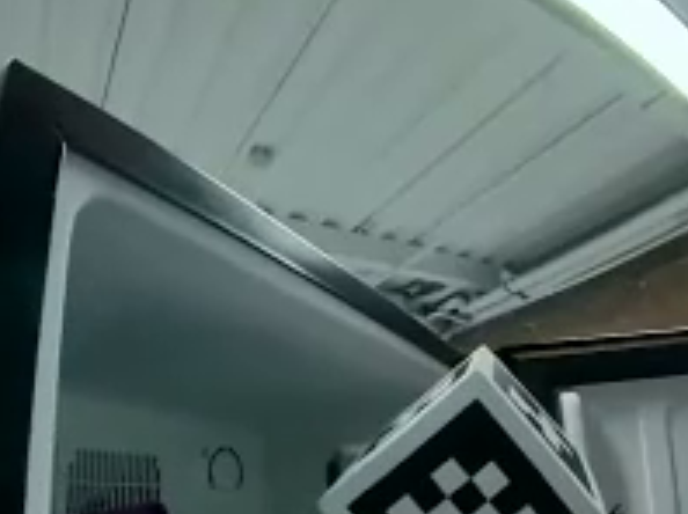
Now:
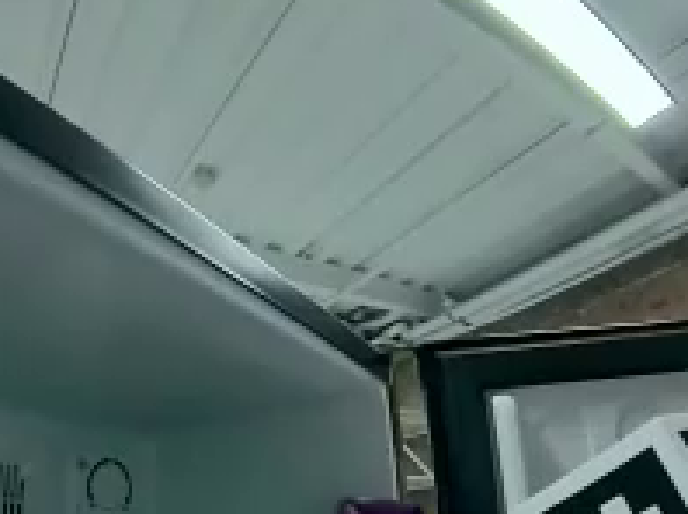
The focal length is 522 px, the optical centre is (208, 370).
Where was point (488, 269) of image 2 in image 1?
[546, 240]
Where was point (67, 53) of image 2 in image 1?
[122, 45]
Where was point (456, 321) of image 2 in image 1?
[514, 294]
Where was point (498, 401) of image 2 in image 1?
[565, 397]
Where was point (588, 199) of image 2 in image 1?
[646, 170]
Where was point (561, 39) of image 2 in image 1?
[615, 15]
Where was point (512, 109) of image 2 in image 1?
[567, 82]
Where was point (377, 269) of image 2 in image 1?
[433, 243]
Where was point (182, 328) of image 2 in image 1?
[317, 351]
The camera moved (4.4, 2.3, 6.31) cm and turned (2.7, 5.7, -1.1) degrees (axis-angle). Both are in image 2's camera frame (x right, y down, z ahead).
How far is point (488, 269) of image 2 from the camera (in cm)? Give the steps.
Same point in image 1: (546, 240)
Lens distortion: too large to triangulate
Estimated depth ~ 356.1 cm
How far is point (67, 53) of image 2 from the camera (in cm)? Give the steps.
Same point in image 1: (122, 45)
Lens distortion: too large to triangulate
Estimated depth ~ 187.5 cm
